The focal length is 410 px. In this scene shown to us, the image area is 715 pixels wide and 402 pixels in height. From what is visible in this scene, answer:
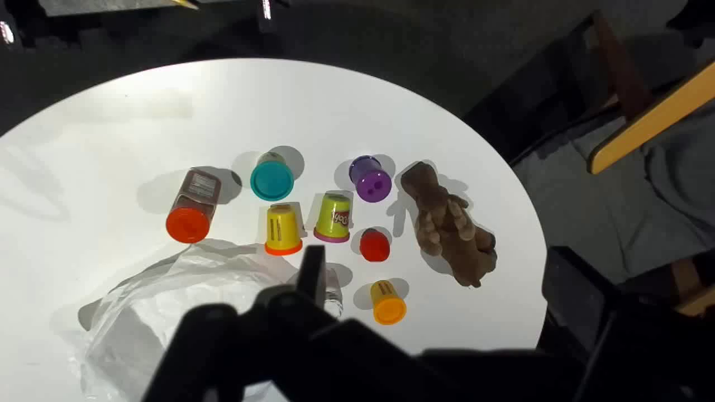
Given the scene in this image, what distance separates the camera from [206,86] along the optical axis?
1.556ft

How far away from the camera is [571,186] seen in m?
0.98

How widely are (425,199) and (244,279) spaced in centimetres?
25.4

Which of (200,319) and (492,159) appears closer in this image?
(200,319)

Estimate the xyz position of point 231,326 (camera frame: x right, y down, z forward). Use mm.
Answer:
(-32, 31, 104)

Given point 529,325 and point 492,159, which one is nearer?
point 492,159

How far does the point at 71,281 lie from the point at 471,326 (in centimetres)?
63.7

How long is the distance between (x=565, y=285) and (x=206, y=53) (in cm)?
121.7

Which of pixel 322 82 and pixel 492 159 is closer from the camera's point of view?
pixel 322 82

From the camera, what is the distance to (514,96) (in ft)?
4.52

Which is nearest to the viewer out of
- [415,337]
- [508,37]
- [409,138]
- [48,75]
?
[409,138]

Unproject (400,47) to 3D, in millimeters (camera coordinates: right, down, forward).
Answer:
(129, -475, 1245)

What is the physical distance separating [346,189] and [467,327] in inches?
14.61

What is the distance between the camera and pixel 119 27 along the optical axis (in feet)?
3.57

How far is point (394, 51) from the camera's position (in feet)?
4.08

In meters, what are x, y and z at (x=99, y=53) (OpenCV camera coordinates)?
(-0.697, -0.406, 1.106)

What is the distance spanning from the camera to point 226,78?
1.557 feet

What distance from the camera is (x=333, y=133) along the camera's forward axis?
1.740ft

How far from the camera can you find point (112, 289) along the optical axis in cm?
57.5

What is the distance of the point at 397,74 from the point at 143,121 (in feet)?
3.07

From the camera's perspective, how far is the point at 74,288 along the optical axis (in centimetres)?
56.3

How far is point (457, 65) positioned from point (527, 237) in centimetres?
80.9

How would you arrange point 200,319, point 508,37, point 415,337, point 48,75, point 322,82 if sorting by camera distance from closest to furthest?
point 200,319 < point 322,82 < point 415,337 < point 48,75 < point 508,37
